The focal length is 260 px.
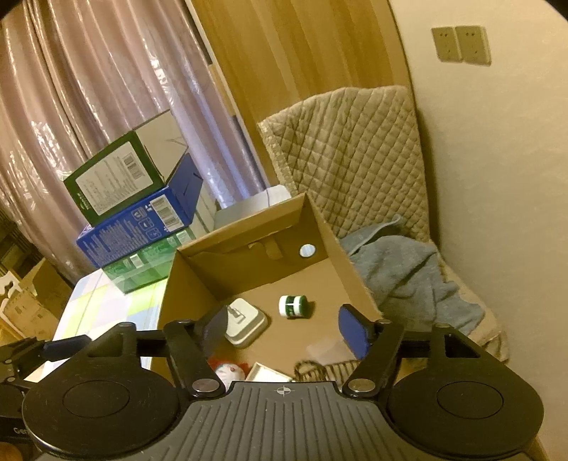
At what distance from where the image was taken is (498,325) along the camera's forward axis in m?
0.494

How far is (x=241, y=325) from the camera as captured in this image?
0.357 metres

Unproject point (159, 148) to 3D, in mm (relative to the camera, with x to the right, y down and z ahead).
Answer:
(-244, -190, 460)

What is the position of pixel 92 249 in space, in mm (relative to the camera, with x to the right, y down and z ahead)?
(-427, 11, 483)

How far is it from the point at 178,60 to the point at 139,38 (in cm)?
27.5

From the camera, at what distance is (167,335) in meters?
0.082

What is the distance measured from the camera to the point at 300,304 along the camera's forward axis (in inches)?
14.15

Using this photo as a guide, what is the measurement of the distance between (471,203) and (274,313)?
0.628m

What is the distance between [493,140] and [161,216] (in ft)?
2.421

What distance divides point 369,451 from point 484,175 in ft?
2.347

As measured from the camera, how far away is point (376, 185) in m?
0.686

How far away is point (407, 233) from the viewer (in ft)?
2.533

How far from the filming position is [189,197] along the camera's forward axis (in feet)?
1.748

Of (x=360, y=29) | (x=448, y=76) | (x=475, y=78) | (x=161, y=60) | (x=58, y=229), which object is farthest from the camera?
(x=58, y=229)

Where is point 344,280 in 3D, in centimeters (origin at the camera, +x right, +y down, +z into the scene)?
(8.2, 4.9, 35.3)

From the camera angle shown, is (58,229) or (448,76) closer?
(448,76)

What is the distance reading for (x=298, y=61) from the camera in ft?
1.757

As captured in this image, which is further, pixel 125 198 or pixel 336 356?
pixel 125 198

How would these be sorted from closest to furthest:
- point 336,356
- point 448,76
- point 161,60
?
point 336,356 → point 448,76 → point 161,60

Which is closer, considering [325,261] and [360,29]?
[325,261]

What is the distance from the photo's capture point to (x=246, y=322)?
35.7 centimetres

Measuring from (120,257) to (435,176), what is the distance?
0.916 meters

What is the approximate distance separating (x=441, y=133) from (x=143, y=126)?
741 millimetres
